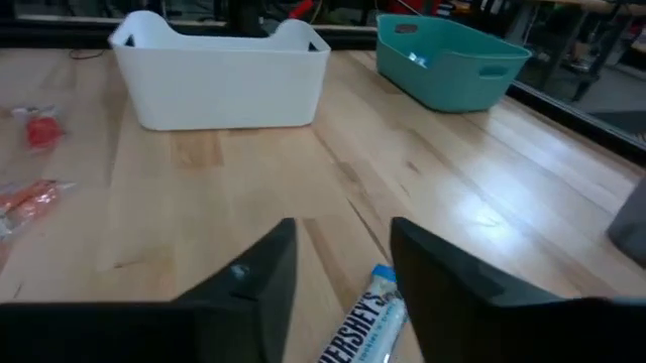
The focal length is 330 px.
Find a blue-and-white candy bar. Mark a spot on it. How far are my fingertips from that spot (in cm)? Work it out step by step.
Where the fingertips would meet: at (352, 236), depth ≈ 10.9 cm
Blue-and-white candy bar: at (365, 322), depth ≈ 17.4 cm
Forward = object depth − fingertip depth = 17.4 − 10.9 = 6.5 cm
Right of the fingertips ≈ 1.3 cm
Down from the fingertips ≈ 5.7 cm
Distance = √(forward² + right² + down²) = √(6.5² + 1.3² + 5.7²) = 8.7 cm
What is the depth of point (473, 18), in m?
2.996
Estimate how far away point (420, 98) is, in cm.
44.0
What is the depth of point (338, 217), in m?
0.251
